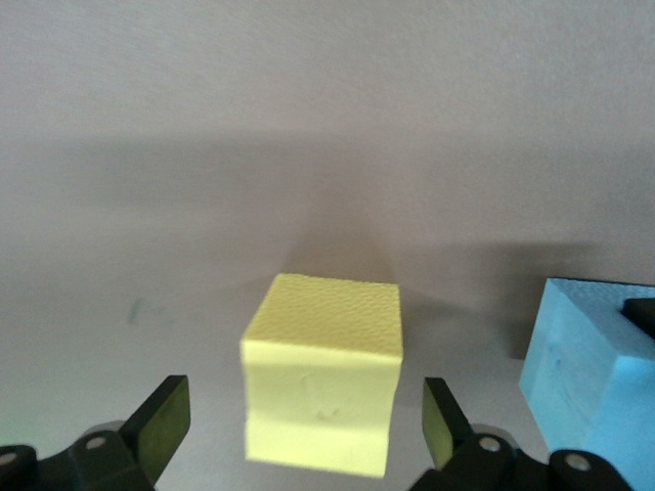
- Looking through the camera, which side of the blue block at (594, 378) does the yellow block at (322, 372) not sit on, right or left?
- Right
- Would it be a mistake to describe the yellow block at (322, 372) as being to the left of the blue block at (594, 378) in this photo?
- No
